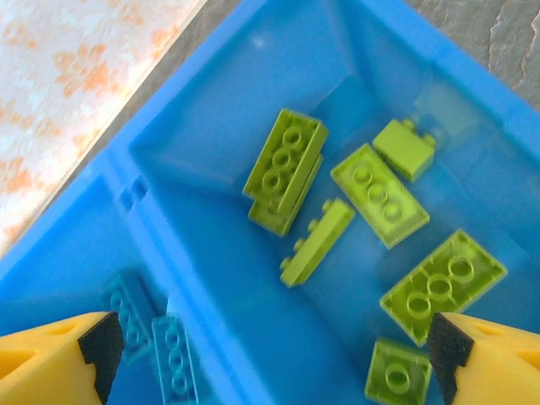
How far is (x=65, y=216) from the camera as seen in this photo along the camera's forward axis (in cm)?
20.2

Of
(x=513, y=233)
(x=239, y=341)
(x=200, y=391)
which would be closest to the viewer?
(x=239, y=341)

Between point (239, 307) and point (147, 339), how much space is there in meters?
0.15

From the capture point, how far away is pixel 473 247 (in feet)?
0.62

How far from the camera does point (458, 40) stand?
0.23 metres

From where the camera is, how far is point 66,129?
0.36 m

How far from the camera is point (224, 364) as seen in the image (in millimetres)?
147

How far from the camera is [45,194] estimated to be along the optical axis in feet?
1.31

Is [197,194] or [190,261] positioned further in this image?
[197,194]

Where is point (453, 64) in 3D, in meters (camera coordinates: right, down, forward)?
(0.068, -0.051, 0.124)

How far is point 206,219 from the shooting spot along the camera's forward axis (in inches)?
7.94

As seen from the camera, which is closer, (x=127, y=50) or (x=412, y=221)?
(x=412, y=221)

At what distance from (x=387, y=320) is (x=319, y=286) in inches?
1.94

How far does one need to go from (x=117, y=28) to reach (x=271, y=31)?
0.21 meters

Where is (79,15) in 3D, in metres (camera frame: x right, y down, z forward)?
(-0.164, -0.161, 0.291)

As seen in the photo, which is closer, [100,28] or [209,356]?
[209,356]

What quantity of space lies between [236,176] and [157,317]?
139 millimetres

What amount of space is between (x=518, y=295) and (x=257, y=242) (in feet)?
0.53

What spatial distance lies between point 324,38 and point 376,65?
0.04 metres

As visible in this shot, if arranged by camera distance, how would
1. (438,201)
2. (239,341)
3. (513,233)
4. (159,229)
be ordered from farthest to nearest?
(438,201), (513,233), (159,229), (239,341)

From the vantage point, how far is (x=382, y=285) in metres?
0.23

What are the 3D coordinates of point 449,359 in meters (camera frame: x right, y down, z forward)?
(0.044, 0.039, 0.083)

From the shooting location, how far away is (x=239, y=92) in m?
0.20
